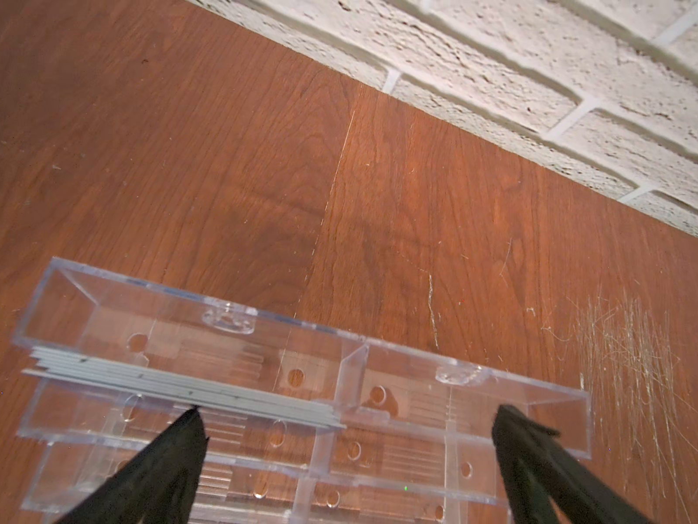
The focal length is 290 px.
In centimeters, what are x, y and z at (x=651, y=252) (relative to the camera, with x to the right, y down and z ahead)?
(34.6, -1.1, 33.2)

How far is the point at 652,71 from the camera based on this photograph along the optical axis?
0.22 meters

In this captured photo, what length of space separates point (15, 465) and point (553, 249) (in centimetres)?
40.0

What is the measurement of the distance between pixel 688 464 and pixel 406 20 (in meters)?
0.42

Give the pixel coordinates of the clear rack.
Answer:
(469, 400)

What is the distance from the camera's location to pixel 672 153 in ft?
0.89

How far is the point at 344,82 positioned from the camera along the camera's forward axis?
27.4cm

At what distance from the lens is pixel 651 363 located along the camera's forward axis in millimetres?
278

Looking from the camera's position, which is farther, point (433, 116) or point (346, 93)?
point (433, 116)

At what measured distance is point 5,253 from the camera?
0.16m

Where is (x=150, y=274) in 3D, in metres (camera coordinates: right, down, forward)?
(-0.121, 0.007, 0.180)

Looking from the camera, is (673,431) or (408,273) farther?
(673,431)

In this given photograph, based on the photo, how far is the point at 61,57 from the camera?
8.06 inches

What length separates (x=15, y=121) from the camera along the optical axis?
0.604ft

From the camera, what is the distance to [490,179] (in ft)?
0.96

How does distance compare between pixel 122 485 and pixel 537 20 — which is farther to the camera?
pixel 537 20

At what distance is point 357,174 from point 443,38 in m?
0.12

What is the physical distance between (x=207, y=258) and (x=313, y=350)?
89 millimetres
